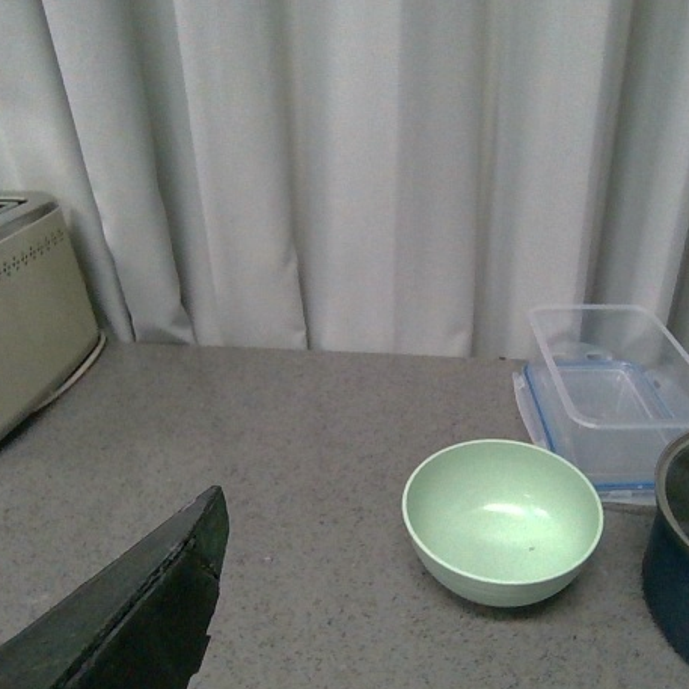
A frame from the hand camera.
For grasp planning: is the width of the green bowl seen at [501, 516] less than 23 cm? Format: JSON
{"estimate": true}
Answer right or left: where is the cream toaster seen at [15, 335] relative to the green bowl seen at [501, 516] in the photo? Format: JSON
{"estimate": "left"}
which way does the green bowl seen at [501, 516] move in the image to get to the cream toaster seen at [15, 335], up or down? Format: JSON
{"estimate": "up"}
